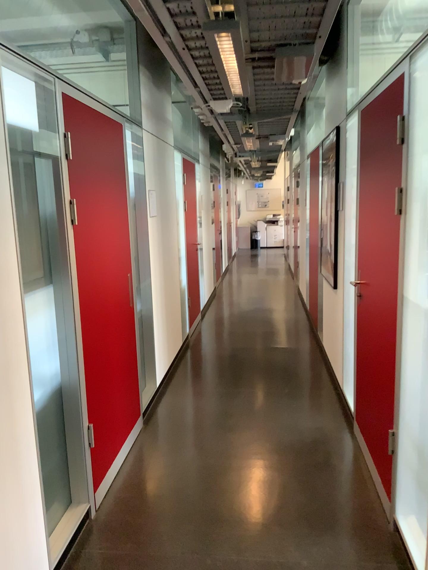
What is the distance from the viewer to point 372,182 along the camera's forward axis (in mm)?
2594

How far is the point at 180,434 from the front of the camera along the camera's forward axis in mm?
3301

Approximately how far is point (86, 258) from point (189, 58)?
115cm

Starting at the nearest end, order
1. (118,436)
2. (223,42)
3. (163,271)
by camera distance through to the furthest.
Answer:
(223,42) → (118,436) → (163,271)

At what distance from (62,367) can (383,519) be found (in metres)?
1.75

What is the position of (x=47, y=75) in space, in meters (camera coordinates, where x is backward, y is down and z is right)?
(-2.01, -0.86, -0.70)

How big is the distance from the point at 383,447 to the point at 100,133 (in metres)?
2.23

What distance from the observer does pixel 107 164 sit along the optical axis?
2793 millimetres

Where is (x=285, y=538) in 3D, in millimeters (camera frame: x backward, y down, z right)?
(-2244, 1234, 342)

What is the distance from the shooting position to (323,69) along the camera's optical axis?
4.08 meters

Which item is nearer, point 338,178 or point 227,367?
point 338,178

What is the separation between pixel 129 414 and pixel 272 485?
1024 millimetres

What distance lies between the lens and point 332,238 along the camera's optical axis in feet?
13.5

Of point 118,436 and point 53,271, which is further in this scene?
point 118,436

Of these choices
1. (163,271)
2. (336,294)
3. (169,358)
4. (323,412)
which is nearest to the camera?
(323,412)

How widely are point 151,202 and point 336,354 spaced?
2.03 m

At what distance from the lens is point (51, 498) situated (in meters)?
2.15

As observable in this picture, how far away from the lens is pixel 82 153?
241 centimetres

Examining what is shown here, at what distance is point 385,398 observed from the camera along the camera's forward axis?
7.62 feet

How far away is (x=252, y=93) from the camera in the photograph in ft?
10.6

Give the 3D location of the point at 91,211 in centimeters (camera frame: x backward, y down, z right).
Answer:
(-254, -36, -65)

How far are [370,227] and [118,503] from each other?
2.04 metres

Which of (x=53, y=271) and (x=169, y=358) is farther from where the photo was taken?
(x=169, y=358)
